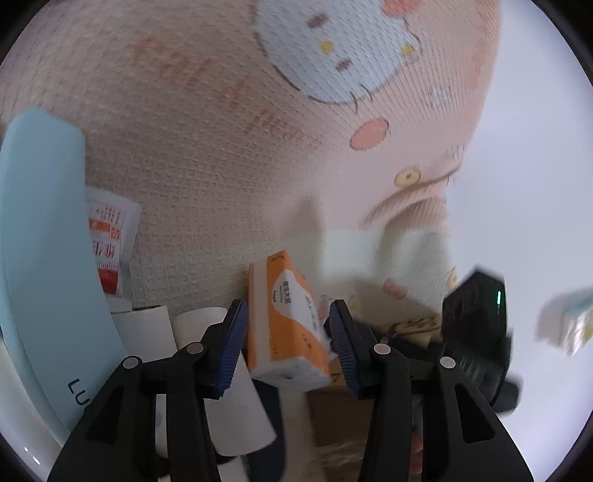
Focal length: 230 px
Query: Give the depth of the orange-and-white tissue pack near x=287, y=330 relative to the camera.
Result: 14.4 centimeters
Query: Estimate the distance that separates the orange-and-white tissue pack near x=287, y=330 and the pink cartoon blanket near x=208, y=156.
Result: 14.0 centimeters
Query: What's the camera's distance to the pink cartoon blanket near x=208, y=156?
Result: 15.7 centimeters
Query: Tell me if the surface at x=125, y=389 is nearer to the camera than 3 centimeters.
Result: no
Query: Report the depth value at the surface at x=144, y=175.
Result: 12.5 centimeters
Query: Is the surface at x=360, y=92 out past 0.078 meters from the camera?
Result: yes
